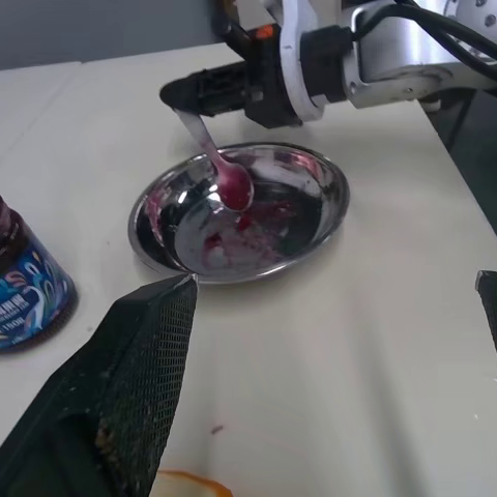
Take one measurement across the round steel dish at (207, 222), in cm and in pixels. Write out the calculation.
Actual span ~ 13.6 cm
Edges: (132, 244), (347, 183)
Span in pixels = sqrt((347 - 132)**2 + (244 - 183)**2) = 223 px
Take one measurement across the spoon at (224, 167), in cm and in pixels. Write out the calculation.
Actual span ~ 7.6 cm
Edges: (198, 115), (245, 208)
Span in pixels = sqrt((245 - 198)**2 + (208 - 115)**2) = 104 px
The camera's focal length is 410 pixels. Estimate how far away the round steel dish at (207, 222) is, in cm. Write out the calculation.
Depth = focal length * actual span / span in pixels = 410 * 13.6 / 223 = 25.0 cm
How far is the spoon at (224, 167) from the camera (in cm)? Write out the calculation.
Depth = focal length * actual span / span in pixels = 410 * 7.6 / 104 = 30.0 cm
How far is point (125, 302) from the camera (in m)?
0.076
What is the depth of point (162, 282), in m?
0.091
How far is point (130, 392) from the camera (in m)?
0.064
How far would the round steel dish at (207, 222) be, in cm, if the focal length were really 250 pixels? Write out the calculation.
Depth = focal length * actual span / span in pixels = 250 * 13.6 / 223 = 15.2 cm
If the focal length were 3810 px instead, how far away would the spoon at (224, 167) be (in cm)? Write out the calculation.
Depth = focal length * actual span / span in pixels = 3810 * 7.6 / 104 = 278.4 cm
